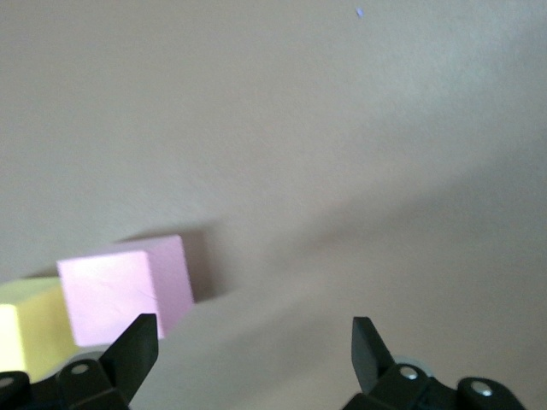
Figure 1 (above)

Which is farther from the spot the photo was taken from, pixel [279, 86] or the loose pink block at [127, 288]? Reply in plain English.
Between pixel [279, 86] and the loose pink block at [127, 288], the object deeper in the scene is pixel [279, 86].
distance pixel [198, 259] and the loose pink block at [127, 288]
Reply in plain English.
The loose pink block at [127, 288] lies at a distance from pixel [198, 259] of about 7 cm.
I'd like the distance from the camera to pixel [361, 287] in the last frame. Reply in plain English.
In camera coordinates, pixel [361, 287] in the last frame has a depth of 26 cm.
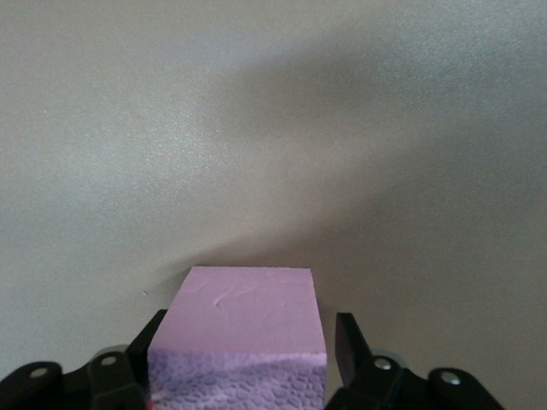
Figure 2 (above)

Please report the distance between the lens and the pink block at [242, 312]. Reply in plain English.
Measured from the camera, the pink block at [242, 312] is 13 cm away.
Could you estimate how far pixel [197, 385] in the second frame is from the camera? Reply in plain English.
The depth of pixel [197, 385] in the second frame is 11 cm.
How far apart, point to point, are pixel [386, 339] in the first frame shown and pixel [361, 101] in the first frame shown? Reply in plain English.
A straight line from pixel [386, 339] in the first frame shown to pixel [361, 101] in the first frame shown would be 18 cm long.
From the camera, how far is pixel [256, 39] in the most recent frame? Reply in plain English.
Measured from the camera, pixel [256, 39] in the most recent frame is 14 cm away.
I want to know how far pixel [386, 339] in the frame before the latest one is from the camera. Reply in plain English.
Pixel [386, 339] in the frame before the latest one sits 26 cm from the camera.
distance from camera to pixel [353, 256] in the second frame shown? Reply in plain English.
From the lens, pixel [353, 256] in the second frame shown is about 17 cm away.
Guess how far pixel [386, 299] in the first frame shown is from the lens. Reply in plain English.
Pixel [386, 299] in the first frame shown appears at a camera distance of 25 cm.
